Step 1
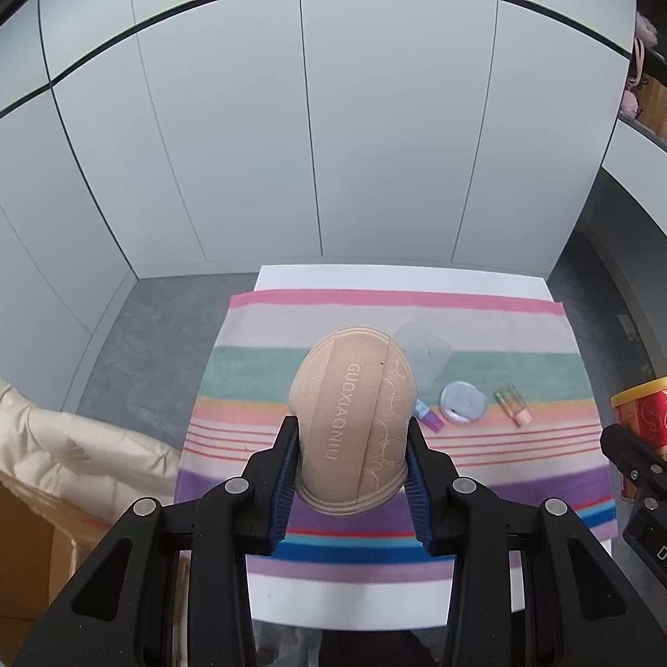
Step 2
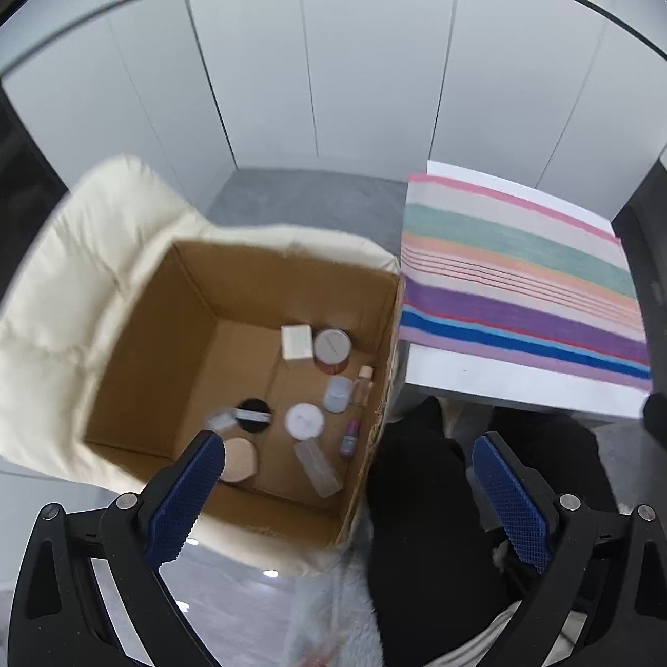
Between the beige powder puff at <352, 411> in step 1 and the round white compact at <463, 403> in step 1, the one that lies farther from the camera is the round white compact.
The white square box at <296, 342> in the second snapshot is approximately 2 in in width.
